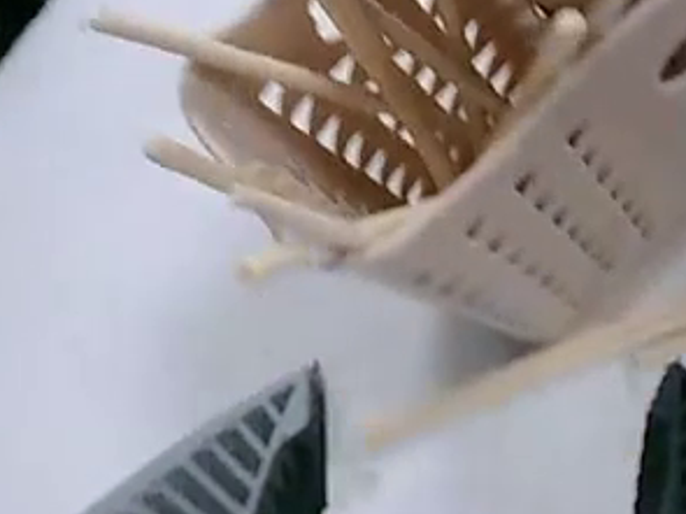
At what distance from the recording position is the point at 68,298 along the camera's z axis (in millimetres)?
479

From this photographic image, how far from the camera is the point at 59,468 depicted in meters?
0.461

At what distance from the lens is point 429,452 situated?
14.75 inches

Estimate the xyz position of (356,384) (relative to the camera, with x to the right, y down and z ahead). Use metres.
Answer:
(0.005, 0.048, 0.395)

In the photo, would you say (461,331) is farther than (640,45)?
Yes

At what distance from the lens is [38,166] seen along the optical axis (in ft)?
1.661

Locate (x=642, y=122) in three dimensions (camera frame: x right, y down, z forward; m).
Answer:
(0.080, -0.036, 0.275)

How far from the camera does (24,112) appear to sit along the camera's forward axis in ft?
1.702

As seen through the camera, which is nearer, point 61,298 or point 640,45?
point 640,45

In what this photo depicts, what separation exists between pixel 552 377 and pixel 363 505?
0.084 m

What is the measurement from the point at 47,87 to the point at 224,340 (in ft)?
0.565

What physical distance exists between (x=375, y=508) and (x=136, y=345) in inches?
5.27

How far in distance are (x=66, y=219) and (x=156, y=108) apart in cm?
6.8

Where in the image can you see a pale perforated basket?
(617, 194)

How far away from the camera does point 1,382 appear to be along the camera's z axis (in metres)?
0.489

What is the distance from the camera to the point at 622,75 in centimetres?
24.9

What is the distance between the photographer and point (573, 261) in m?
0.316
